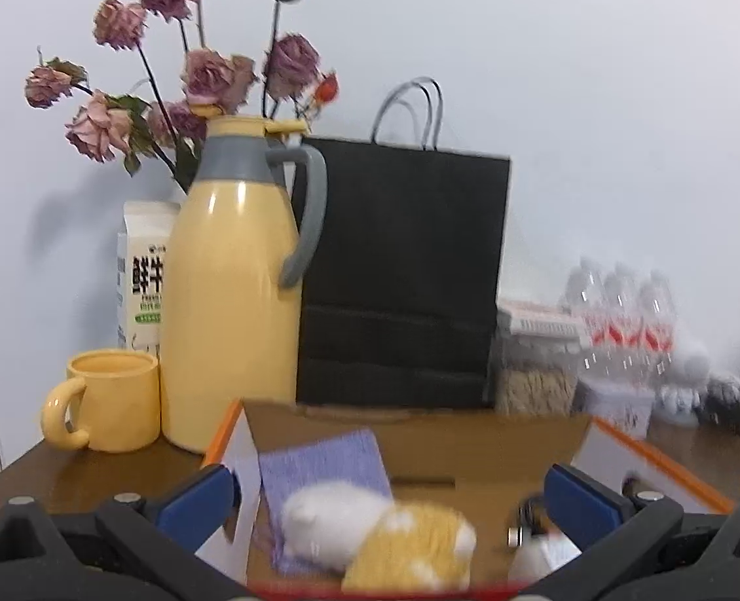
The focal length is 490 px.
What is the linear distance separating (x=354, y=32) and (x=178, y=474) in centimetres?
60.8

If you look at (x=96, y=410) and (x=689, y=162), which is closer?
(x=96, y=410)

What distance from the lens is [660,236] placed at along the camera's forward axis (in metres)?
0.670

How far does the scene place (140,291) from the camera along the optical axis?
48.6 cm

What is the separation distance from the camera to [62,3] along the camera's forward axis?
605mm

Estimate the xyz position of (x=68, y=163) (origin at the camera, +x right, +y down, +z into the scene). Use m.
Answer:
(-0.473, -0.226, 0.644)

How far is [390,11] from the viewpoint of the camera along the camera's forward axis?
2.063 feet

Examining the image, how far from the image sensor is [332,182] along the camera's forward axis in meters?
0.559

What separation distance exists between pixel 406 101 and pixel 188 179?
31.4cm

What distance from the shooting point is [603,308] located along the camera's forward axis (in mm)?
653

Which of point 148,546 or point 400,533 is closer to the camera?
point 148,546

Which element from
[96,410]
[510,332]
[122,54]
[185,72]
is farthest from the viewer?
[122,54]

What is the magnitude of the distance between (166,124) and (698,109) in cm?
80.6

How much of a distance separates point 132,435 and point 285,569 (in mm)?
221

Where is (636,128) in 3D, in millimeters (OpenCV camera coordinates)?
(411, -280, 652)

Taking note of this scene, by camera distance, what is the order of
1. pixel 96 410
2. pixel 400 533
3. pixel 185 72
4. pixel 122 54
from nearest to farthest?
1. pixel 400 533
2. pixel 96 410
3. pixel 185 72
4. pixel 122 54

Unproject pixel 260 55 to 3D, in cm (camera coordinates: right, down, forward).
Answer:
(-15.9, -35.7, 63.3)

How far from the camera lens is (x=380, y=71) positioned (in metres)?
0.640

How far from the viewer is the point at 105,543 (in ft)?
0.253

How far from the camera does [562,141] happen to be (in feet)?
2.145

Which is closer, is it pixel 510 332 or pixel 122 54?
pixel 510 332

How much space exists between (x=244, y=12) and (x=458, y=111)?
352 mm

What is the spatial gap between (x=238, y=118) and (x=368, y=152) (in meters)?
0.182
